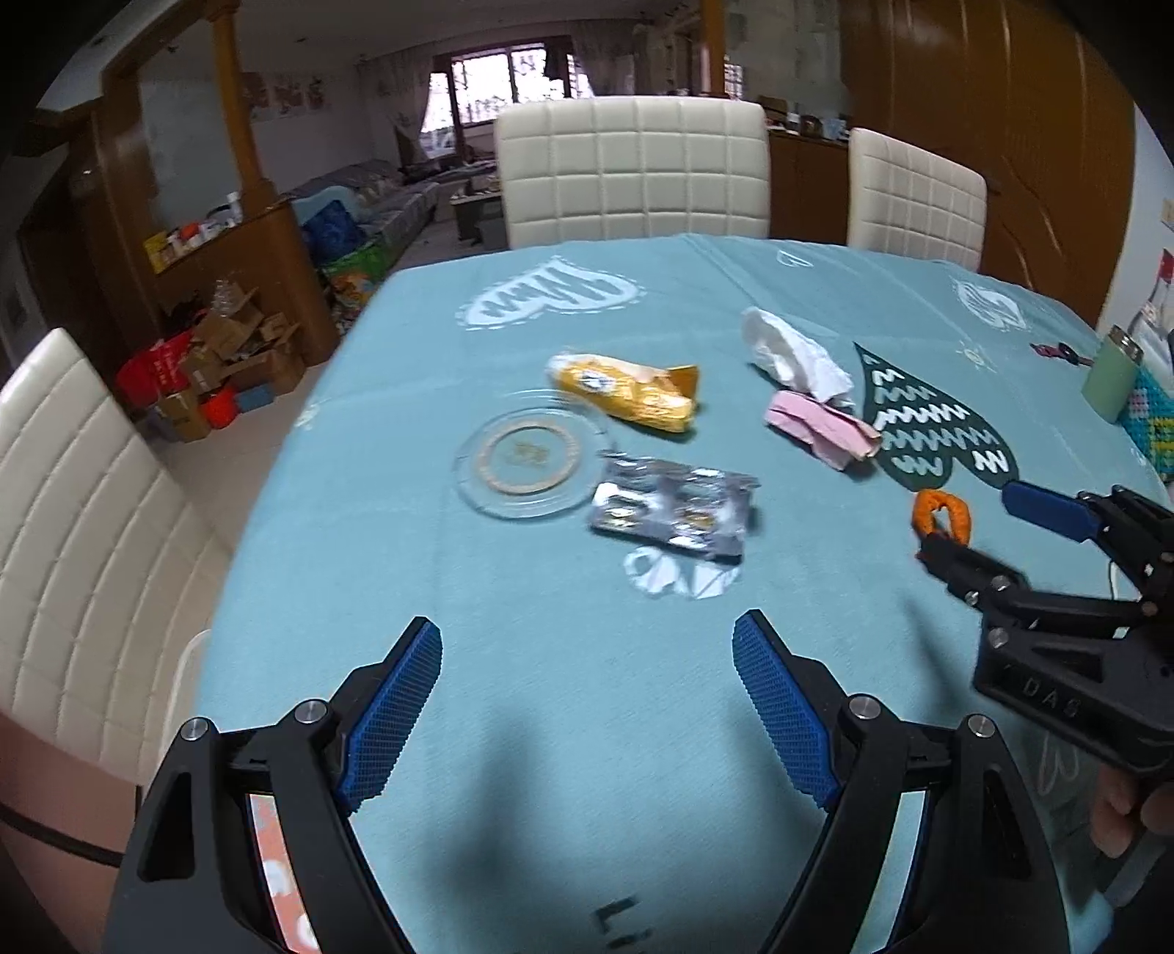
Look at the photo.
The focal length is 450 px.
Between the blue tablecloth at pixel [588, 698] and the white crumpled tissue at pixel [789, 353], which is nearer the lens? The blue tablecloth
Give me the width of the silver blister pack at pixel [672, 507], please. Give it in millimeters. Approx. 41 millimeters
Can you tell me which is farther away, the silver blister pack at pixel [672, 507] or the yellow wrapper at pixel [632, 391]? The yellow wrapper
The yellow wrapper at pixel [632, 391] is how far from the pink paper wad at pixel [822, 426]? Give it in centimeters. Approx. 11 centimeters
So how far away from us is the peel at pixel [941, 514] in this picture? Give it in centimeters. Approx. 19 centimeters
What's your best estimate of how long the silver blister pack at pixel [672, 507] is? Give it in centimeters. Approx. 8 centimeters
